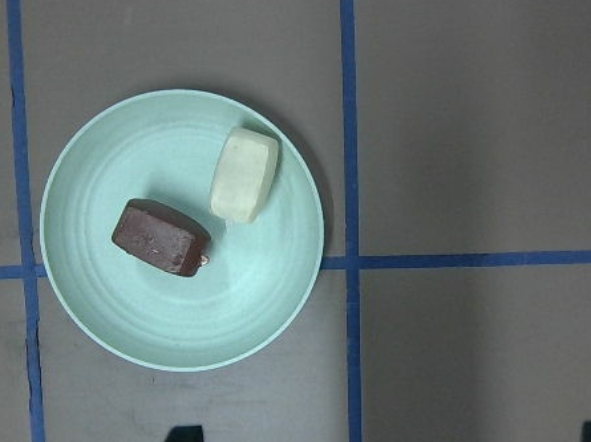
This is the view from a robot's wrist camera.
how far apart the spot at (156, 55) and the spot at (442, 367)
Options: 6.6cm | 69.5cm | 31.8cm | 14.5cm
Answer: 31.8cm
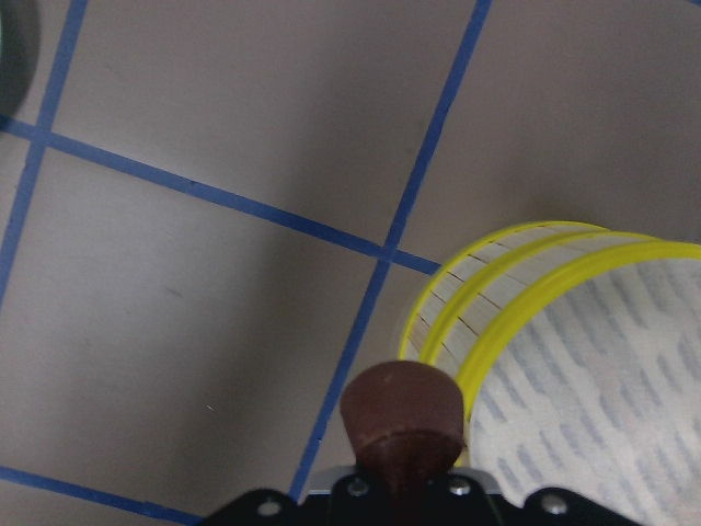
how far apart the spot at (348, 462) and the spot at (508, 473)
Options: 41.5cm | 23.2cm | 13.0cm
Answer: 13.0cm
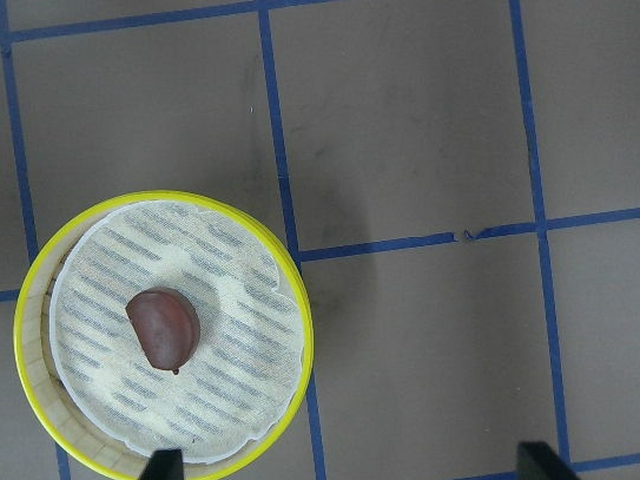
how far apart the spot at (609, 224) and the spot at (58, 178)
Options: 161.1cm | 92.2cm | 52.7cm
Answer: 52.7cm
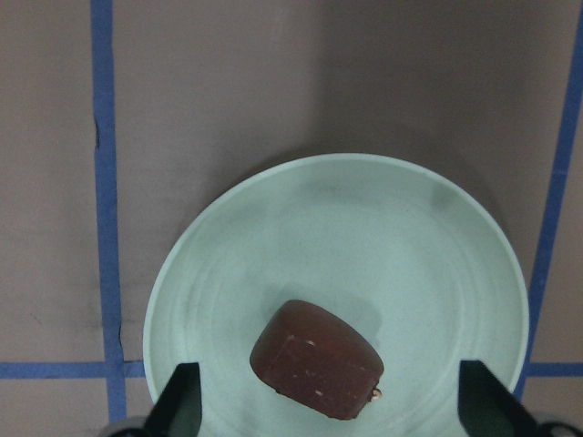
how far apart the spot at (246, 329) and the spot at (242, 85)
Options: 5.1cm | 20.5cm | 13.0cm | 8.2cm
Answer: 13.0cm
